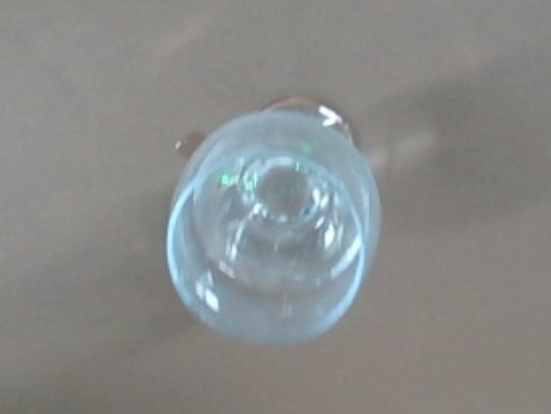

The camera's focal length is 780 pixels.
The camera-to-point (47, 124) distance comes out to 446 mm.
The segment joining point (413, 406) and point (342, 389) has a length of 44 mm.
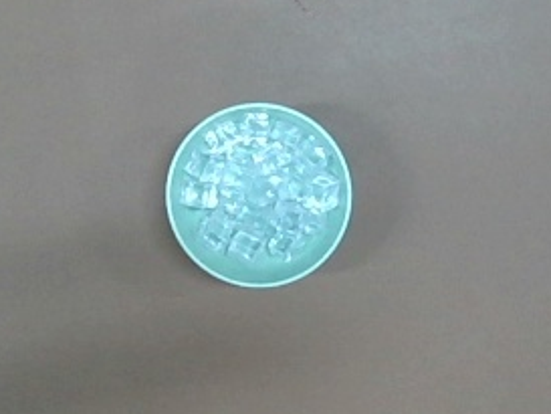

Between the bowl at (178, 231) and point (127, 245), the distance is 70 mm.
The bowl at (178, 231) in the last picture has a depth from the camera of 579 mm.
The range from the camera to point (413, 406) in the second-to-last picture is 463 mm.
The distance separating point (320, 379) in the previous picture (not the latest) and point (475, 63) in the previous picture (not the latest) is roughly 203 mm.
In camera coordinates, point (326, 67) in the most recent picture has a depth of 608 mm.
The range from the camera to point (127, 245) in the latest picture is 630 mm.
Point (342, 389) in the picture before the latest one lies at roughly 465 mm from the camera.
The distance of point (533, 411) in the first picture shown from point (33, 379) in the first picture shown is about 304 mm.
